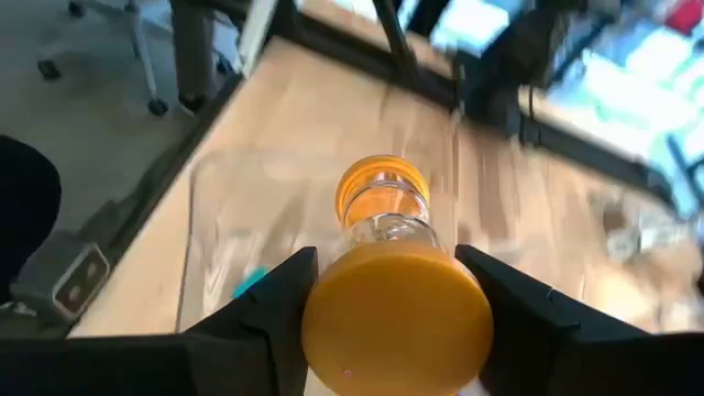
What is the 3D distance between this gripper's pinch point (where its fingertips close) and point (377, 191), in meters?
0.037

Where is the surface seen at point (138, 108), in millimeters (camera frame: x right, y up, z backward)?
(-876, 360, -1405)

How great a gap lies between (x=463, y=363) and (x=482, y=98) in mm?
566

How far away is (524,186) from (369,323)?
1.732 feet

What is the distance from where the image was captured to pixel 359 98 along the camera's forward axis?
0.529 m

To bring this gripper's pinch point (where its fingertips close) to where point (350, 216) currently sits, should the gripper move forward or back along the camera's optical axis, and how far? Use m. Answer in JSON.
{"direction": "forward", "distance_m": 0.031}

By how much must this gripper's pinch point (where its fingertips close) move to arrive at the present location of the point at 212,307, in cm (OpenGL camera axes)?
(-13.4, -7.3, -19.1)

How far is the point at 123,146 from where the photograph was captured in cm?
129.1

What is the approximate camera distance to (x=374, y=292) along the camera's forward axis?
0.238 ft

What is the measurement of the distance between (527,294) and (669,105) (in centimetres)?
406.7

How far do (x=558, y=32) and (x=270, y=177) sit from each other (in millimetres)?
420

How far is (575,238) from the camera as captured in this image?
1.669 ft

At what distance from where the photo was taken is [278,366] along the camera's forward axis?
0.066 m

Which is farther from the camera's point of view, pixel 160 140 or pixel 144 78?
pixel 144 78

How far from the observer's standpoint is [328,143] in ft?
1.491

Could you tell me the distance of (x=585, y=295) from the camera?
0.451 m

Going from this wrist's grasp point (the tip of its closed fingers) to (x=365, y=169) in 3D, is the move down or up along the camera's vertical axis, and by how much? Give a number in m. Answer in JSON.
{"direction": "up", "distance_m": 0.031}

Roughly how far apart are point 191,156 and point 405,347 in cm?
36.4

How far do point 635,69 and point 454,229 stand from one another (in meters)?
3.666

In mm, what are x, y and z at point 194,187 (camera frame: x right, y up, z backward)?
(-165, 11, -357)

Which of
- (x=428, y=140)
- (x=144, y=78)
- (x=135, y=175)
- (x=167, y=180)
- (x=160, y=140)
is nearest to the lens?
(x=167, y=180)

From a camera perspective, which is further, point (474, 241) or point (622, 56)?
point (622, 56)

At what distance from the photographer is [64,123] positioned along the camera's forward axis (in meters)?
1.263

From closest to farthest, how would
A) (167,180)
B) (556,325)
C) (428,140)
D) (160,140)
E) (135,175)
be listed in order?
(556,325), (167,180), (428,140), (135,175), (160,140)

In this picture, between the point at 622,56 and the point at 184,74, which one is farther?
the point at 622,56

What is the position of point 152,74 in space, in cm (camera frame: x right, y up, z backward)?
(-84.6, 51.1, -144.9)

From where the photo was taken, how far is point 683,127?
3.048 m
